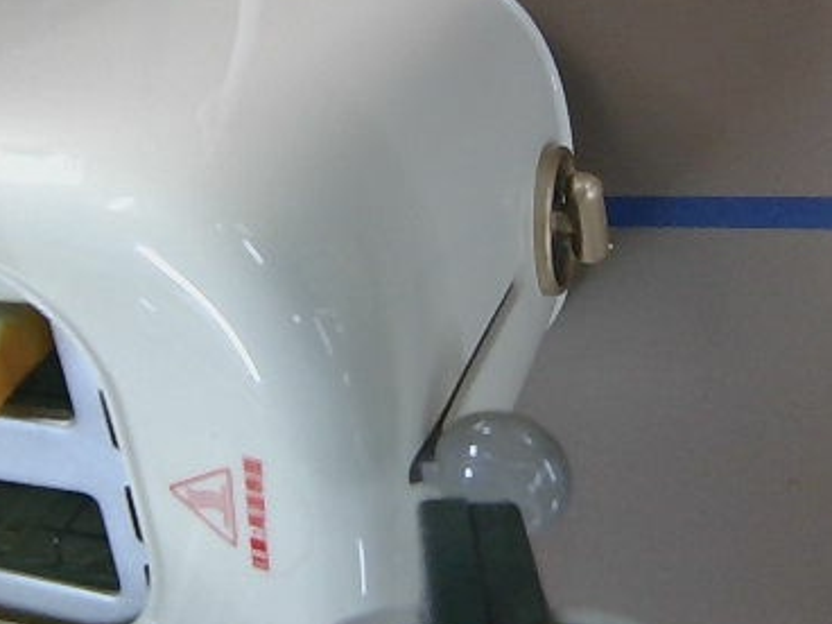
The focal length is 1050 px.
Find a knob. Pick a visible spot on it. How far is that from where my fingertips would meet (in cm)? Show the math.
Where the fingertips would meet: pixel (470, 573), depth ≈ 16.0 cm
Knob: pixel (494, 466), depth ≈ 18.0 cm
Forward = object depth − fingertip depth = 18.0 − 16.0 = 2.0 cm
Right of the fingertips ≈ 0.5 cm
Down from the fingertips ≈ -1.1 cm
Distance = √(forward² + right² + down²) = √(2.0² + 0.5² + (-1.1)²) = 2.3 cm
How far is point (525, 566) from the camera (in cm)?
13.6
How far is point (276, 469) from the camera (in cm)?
17.3
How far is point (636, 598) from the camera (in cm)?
36.7
